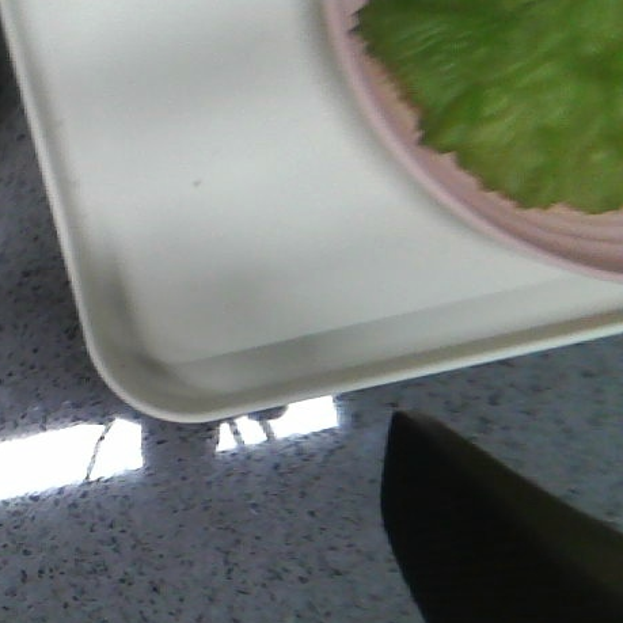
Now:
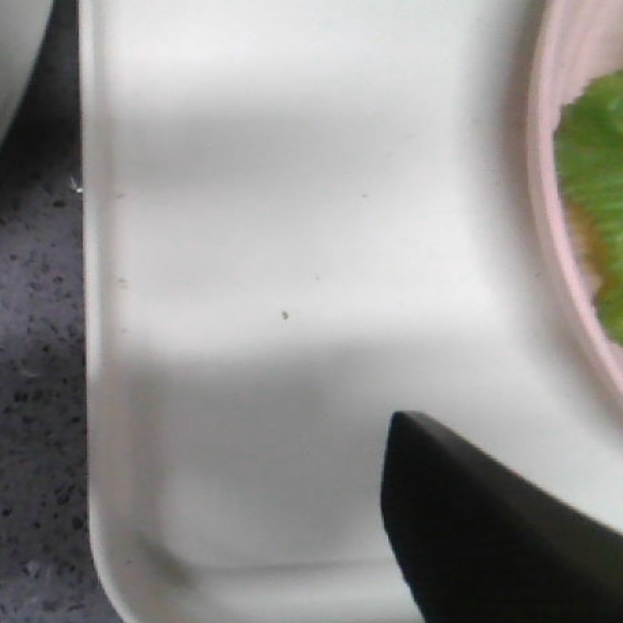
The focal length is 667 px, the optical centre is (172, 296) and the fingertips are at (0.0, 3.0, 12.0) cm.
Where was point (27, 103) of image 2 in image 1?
out of view
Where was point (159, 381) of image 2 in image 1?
[118, 246]
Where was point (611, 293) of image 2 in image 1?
[430, 117]
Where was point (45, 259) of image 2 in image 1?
[20, 178]
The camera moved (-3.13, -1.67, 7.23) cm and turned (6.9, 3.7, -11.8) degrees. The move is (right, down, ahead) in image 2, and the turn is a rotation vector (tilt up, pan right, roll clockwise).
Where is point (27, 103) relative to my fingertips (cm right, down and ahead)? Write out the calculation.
Match in image 1: out of view, so can't triangulate
Depth by eye ≈ 17.6 cm
Right of the camera = (x - centre x) * depth / focal length = (27 - 172) * 17.6 / 667 = -3.8 cm
Down from the camera = (y - centre y) * depth / focal length = (103 - 296) * 17.6 / 667 = -5.1 cm
Offset = (right, down, depth) - fingertips = (-3.8, -5.1, 17.6) - (0.0, 3.0, 12.0) = (-3.8, -8.1, 5.6) cm
If I closed now, would that point be between the fingertips? no
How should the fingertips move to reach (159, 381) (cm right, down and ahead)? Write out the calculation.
Match in image 1: (118, 246)
Lens distortion: small
Without the rotation = (118, 246) rotated by (-6.9, -3.7, 11.8) degrees = (78, 311)
Parallax in x = 78 - 159 = -81 px
Pixels from centre = 78 - 172 = -94 px
Depth = (focal length * move right - pixels from centre * move ahead) / parallax = (667 * (-3.13) - (-94) * 7.23) / (-81) = (-2087.71 - (-679.62)) / (-81) = -1408.09 / (-81) = 17.4 cm
Right of the camera = (x - centre x) * depth / focal length = (159 - 172) * 17.4 / 667 = -0.3 cm
Down from the camera = (y - centre y) * depth / focal length = (381 - 296) * 17.4 / 667 = 2.2 cm
Offset = (right, down, depth) - fingertips = (-0.3, 2.2, 17.4) - (0.0, 3.0, 12.0) = (-0.3, -0.8, 5.4) cm
If I closed now, would that point be between the fingertips? no
